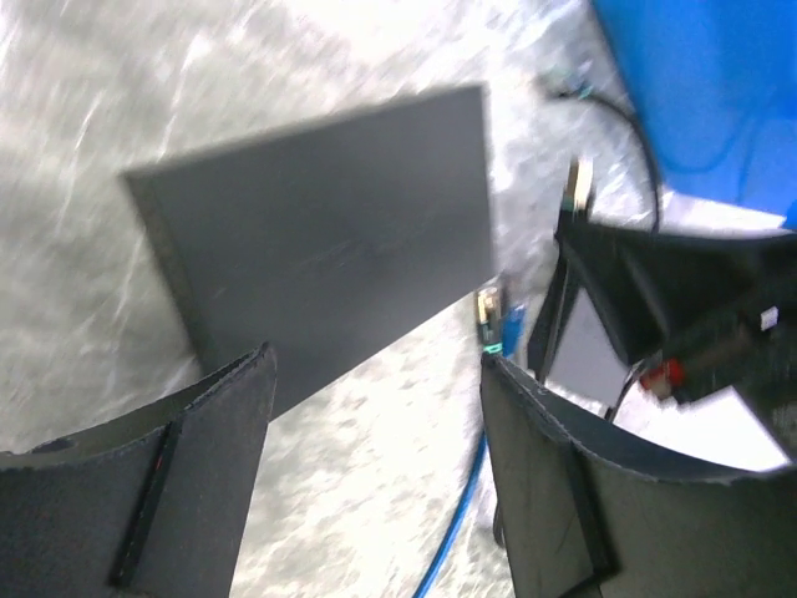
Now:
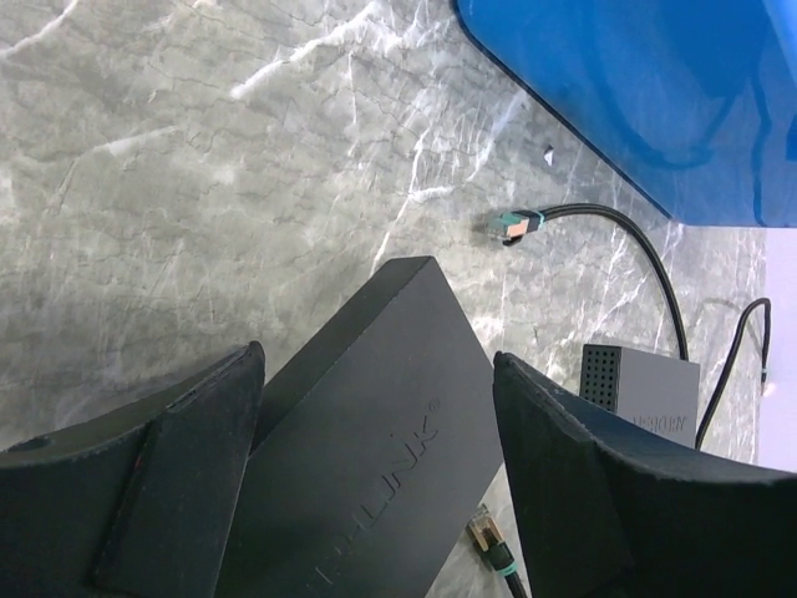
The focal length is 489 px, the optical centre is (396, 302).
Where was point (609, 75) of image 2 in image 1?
out of view
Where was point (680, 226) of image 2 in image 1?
[670, 195]
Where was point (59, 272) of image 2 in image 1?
out of view
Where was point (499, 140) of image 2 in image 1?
[554, 26]
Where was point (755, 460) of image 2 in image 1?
[665, 440]
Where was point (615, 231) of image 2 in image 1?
[618, 164]
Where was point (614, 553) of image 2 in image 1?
on the gripper
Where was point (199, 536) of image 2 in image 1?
on the gripper
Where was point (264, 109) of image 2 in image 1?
out of view
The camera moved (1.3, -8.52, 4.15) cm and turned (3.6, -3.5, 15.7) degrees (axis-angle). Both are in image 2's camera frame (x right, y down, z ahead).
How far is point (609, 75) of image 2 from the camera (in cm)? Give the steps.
Same point in image 1: out of view, so can't triangulate
Depth by eye ≈ 23.5 cm
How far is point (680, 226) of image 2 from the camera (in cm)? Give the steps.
Same point in image 1: (670, 195)
Lens distortion: small
Without the rotation = (670, 195) rotated by (-3.6, 3.5, -15.7) degrees = (669, 148)
Disparity in y = 148 − 226 = -78 px
Pixels from centre = 148 − 302 = -154 px
Depth = (focal length × move down − pixels from centre × move ahead) / disparity = (489 × (-8.52) − (-154) × 4.15) / (-78) = (-4166.28 − (-639.1)) / (-78) = -3527.18 / (-78) = 45.2 cm
